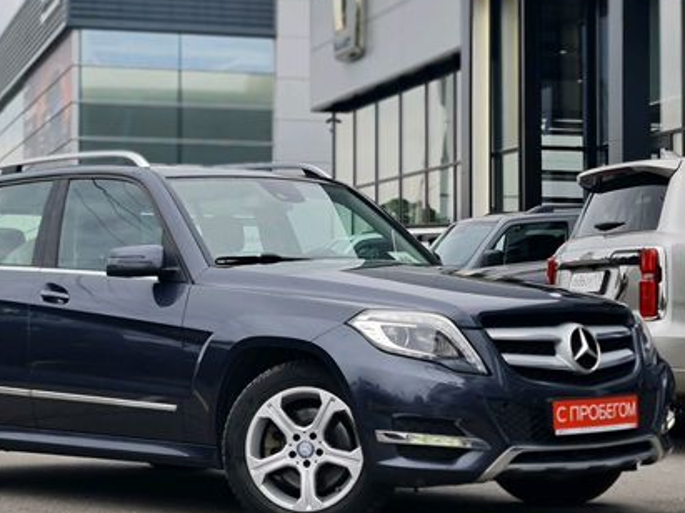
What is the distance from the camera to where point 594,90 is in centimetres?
2738

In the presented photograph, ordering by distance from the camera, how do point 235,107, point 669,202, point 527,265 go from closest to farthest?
point 669,202
point 527,265
point 235,107

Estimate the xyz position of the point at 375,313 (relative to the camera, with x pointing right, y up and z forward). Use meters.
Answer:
(0.13, -0.23, 6.74)

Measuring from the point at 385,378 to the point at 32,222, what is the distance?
2718 millimetres

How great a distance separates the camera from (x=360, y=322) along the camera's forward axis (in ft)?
22.1

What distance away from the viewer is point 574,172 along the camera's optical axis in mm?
28034

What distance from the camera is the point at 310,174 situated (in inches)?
336

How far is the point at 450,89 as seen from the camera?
1282 inches

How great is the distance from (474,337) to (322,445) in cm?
75

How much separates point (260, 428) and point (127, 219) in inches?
63.3

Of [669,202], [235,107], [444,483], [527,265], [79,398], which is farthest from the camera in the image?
[235,107]

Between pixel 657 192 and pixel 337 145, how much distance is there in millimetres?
30207

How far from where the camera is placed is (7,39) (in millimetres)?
75396

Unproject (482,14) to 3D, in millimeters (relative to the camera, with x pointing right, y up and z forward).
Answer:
(2477, 4288, 29660)

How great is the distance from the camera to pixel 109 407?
7.66 metres

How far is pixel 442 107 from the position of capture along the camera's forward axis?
108ft

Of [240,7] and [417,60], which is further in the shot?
[240,7]

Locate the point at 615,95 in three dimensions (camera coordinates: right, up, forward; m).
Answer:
(3.81, 2.25, 23.49)

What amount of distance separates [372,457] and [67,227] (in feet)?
8.12

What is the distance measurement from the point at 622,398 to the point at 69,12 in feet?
169

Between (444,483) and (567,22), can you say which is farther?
(567,22)

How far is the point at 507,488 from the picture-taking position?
311 inches
